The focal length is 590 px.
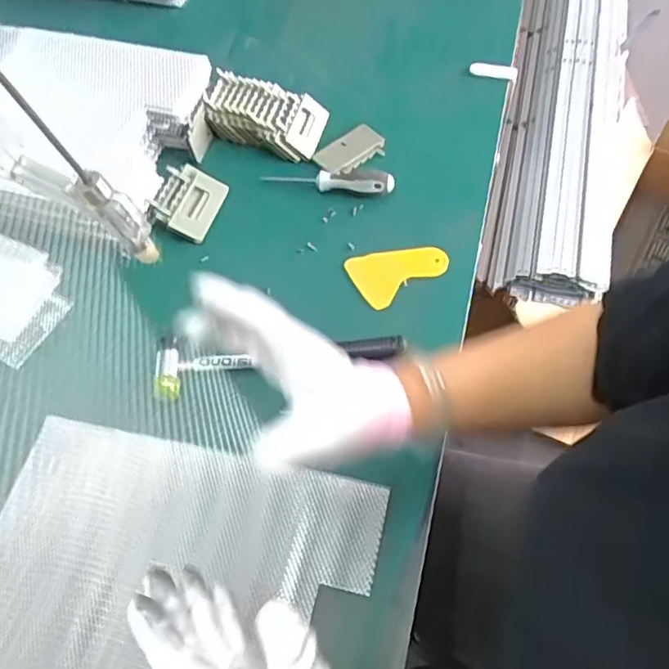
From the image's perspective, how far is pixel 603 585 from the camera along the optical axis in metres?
0.279

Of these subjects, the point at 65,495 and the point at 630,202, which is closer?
the point at 65,495

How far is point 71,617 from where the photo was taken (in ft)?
1.586

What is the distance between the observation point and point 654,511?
27.4 centimetres

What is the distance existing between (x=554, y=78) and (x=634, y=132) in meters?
0.322

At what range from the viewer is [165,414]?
0.555m

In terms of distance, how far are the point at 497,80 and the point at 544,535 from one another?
64.9 centimetres

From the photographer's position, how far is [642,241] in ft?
4.067

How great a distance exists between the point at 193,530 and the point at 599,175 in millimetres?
1196

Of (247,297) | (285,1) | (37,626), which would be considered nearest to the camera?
(247,297)

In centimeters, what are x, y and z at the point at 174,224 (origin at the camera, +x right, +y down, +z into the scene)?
(-17.8, -12.2, 65.7)

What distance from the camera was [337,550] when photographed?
1.615 feet

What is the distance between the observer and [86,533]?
1.703ft

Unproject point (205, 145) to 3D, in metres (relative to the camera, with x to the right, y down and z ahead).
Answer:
(-0.158, -0.233, 0.728)

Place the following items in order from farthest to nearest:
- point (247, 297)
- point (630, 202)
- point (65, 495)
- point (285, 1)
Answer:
point (630, 202)
point (285, 1)
point (65, 495)
point (247, 297)

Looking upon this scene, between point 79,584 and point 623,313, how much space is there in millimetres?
473

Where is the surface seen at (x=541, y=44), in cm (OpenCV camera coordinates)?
(36.6, -51.4, 104.8)

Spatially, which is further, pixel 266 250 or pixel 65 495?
pixel 266 250

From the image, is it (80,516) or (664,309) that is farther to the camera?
(80,516)

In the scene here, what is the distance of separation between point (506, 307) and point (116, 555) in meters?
0.653

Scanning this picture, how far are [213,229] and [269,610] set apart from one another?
473 mm

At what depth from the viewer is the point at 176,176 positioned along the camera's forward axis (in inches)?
27.02

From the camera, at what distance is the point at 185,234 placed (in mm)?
660
